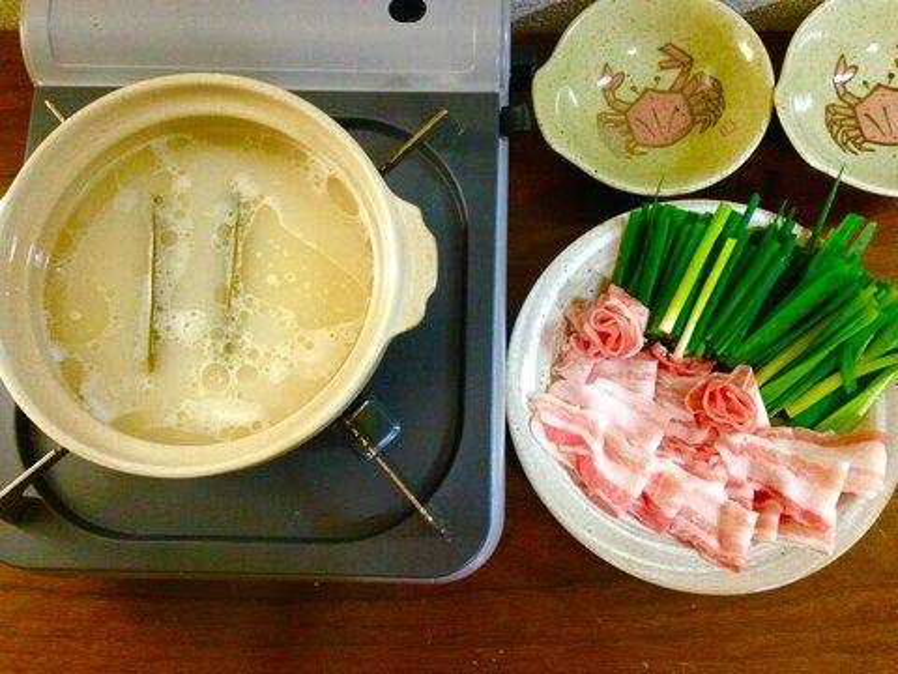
(1) Straight-line distance, the metal rod at column 410, row 497 to the pot handle at column 414, row 266?
Solution: About 0.137 metres.
(2) the depth at the metal rod at column 410, row 497?
Solution: About 0.737 metres.
(3) Answer this for the image: the spot at column 184, row 324 closer to the camera than the spot at column 709, row 94?
Solution: Yes.
(4) What's the depth of the pot handle at column 414, row 266 in this frame?
Solution: About 0.705 metres.
